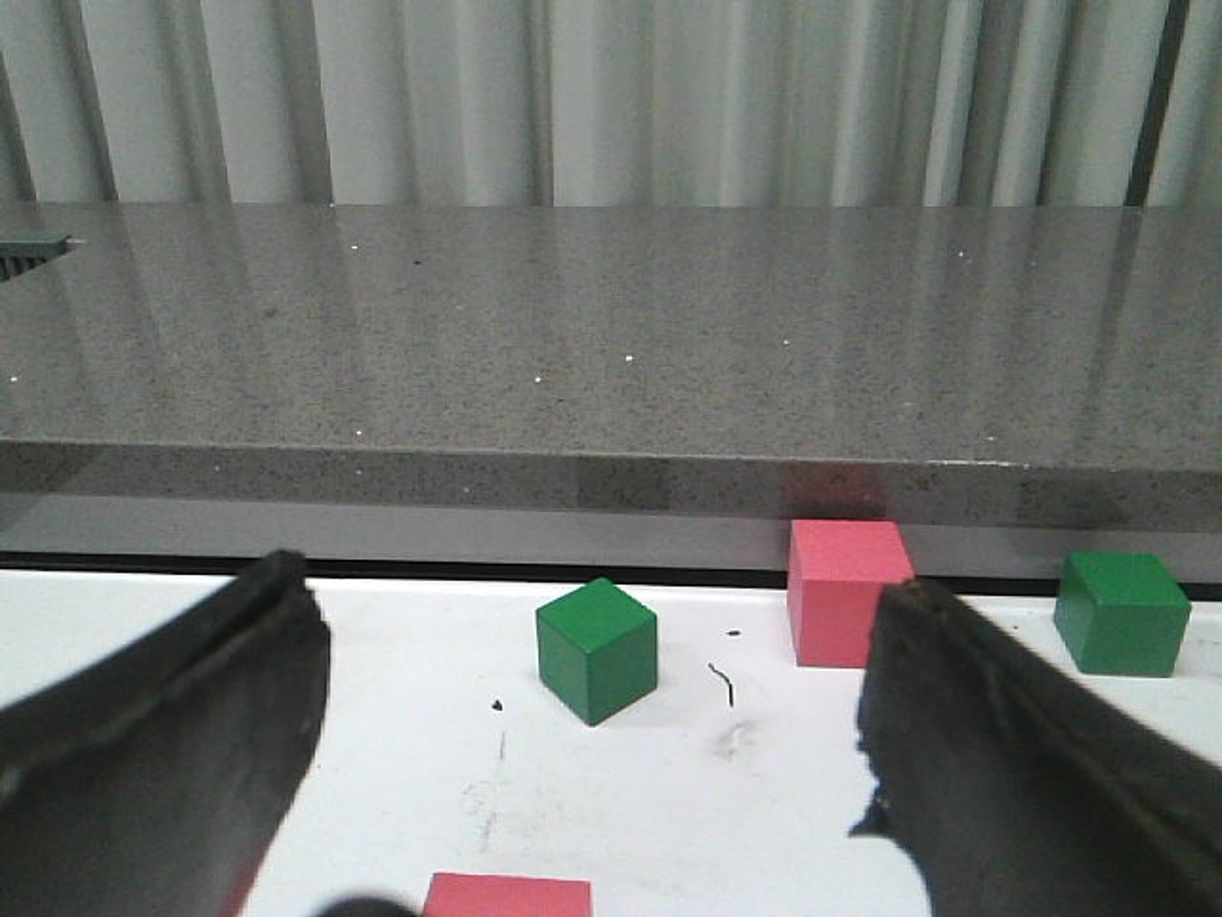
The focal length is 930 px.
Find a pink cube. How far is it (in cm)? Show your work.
Position in the image: (842, 562)
Edges: (849, 520), (849, 665)
Size in the image = 665 - 520 = 145 px
Real size ~ 8.2 cm
Distance = focal length * real size / size in the image = 930 * 8.2 / 145 = 52.6 cm
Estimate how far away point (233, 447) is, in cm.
58.1
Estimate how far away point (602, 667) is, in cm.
48.0
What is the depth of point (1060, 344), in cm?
70.8
